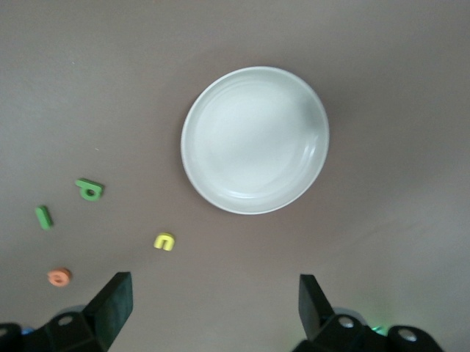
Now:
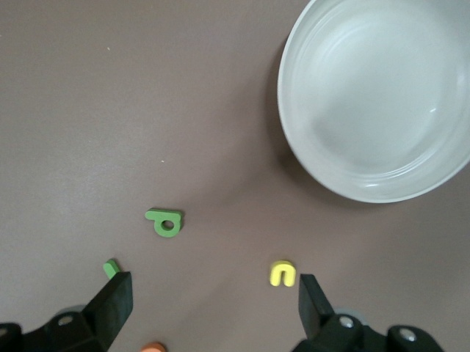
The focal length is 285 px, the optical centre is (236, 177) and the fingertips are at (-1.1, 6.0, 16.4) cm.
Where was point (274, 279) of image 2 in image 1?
[157, 243]
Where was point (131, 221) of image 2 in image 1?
[63, 184]
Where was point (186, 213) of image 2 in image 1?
[105, 188]
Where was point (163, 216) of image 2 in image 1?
[88, 186]
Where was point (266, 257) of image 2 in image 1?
[156, 229]
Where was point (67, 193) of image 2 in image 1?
[17, 152]
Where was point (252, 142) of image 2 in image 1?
[162, 153]
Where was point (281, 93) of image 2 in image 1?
[185, 132]
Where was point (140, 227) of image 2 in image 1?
[69, 189]
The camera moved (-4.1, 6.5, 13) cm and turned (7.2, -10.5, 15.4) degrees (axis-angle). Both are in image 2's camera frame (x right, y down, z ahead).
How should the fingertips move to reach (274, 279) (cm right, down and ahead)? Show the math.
Same point in image 1: (157, 243)
Lens distortion: small
Corrected for the turn = (157, 243) rotated by (-7.2, 10.5, -15.4) degrees = (234, 292)
Disparity in x = 234 - 274 = -40 px
Pixels from centre = 234 - 236 = -2 px
Depth = (focal length * move right - pixels from centre * move ahead) / disparity = (285 * (-4.1) - (-2) * 13) / (-40) = (-1168.5 - (-26)) / (-40) = -1142.5 / (-40) = 28.6 cm
Right of the camera = (x - centre x) * depth / focal length = (274 - 236) * 28.6 / 285 = 3.8 cm
Down from the camera = (y - centre y) * depth / focal length = (279 - 177) * 28.6 / 285 = 10.2 cm
Offset = (right, down, depth) - fingertips = (3.8, 10.2, 28.6) - (-1.1, 6.0, 16.4) = (4.9, 4.2, 12.2) cm
If I closed now, would that point be between the fingertips? no
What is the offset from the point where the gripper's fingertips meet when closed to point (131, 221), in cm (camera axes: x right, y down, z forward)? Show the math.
Same point in image 1: (63, 184)
Lens distortion: small
Corrected for the turn = (63, 184) rotated by (-7.2, 10.5, -15.4) degrees = (137, 254)
Disparity in y = 254 - 221 = 33 px
Pixels from centre = 254 - 177 = 77 px
Depth = (focal length * move down - pixels from centre * move ahead) / disparity = (285 * 6.5 - 77 * 13) / 33 = (1852.5 - 1001) / 33 = 851.5 / 33 = 25.8 cm
Right of the camera: about -9.6 cm
Down from the camera: about 4.1 cm
Offset = (right, down, depth) - fingertips = (-9.6, 4.1, 25.8) - (-1.1, 6.0, 16.4) = (-8.5, -1.9, 9.4) cm
If I closed now, would that point be between the fingertips? no
